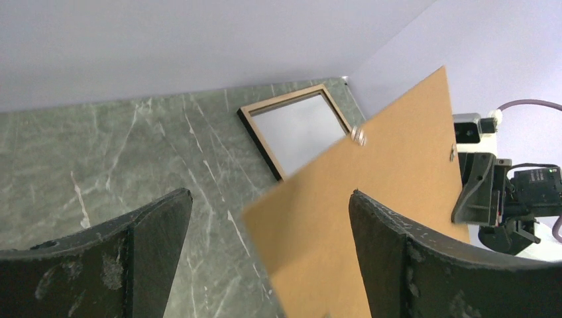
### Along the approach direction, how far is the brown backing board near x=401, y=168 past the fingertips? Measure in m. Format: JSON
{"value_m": 0.084}

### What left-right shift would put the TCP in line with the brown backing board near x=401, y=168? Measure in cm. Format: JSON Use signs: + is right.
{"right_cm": 11.9}

